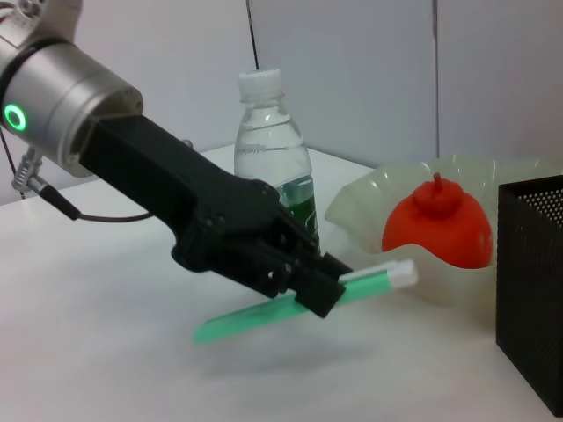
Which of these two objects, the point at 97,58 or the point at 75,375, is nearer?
the point at 75,375

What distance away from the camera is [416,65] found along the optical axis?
1.949 ft

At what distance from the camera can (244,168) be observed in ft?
1.293

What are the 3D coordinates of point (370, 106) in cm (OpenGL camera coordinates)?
(10.7, 13.5, -68.4)

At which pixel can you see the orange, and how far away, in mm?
(436, 225), 415 mm

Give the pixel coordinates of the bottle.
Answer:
(273, 159)

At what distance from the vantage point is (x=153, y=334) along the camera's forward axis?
412 millimetres

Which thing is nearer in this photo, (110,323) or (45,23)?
(45,23)

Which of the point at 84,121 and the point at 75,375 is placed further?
the point at 75,375

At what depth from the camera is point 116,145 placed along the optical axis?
0.925ft

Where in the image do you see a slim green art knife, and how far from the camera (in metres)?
(237, 321), 0.328 metres

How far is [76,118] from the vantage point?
0.917 feet

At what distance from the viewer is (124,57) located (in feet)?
2.604

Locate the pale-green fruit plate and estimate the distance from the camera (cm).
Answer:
[369,202], 49.3 cm

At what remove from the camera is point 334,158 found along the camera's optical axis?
2.526 ft

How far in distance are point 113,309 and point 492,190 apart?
0.358m

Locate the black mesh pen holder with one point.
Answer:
[533,291]

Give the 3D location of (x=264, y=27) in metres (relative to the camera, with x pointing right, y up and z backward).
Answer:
(-0.036, 0.291, -0.844)

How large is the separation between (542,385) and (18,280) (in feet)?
1.537

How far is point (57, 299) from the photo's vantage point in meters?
0.483

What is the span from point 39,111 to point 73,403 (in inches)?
7.52

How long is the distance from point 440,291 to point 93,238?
39.6 cm
